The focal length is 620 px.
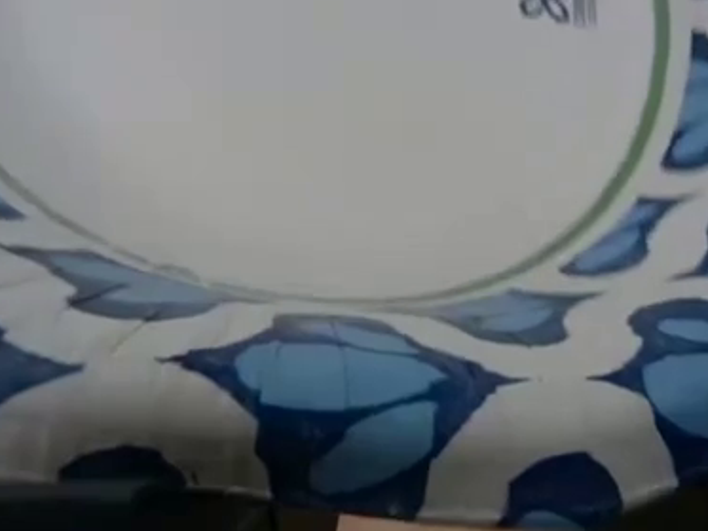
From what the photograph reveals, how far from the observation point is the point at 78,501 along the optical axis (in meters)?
0.04

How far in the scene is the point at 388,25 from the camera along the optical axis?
0.415ft

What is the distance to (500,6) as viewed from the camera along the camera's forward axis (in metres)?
0.12

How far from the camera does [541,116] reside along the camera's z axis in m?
0.12

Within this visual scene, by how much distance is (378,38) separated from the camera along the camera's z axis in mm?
126

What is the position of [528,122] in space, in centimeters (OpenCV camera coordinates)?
(3.5, -2.9, 12.0)

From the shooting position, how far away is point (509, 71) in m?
0.12

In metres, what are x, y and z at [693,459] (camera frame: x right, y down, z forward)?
(0.036, 0.021, 0.062)

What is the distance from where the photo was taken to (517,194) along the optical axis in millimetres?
116

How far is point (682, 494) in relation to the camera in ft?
0.21

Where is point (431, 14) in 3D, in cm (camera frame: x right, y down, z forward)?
(1.6, -5.2, 12.6)

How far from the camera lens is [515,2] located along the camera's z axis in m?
0.12
